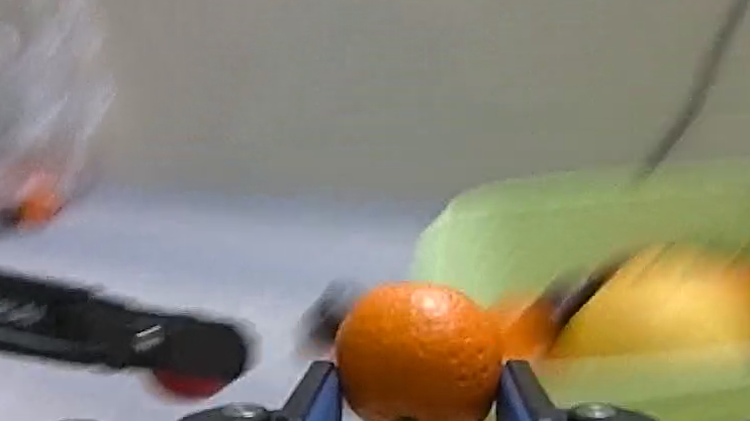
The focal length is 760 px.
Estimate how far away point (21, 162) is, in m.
0.633
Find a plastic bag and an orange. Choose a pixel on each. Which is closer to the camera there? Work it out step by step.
Plastic bag: pixel (4, 151), depth ≈ 62.5 cm
Orange: pixel (419, 352), depth ≈ 13.6 cm
Depths: 13.6 < 62.5
Closer: orange
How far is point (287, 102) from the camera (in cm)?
59.6
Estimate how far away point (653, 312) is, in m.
0.221
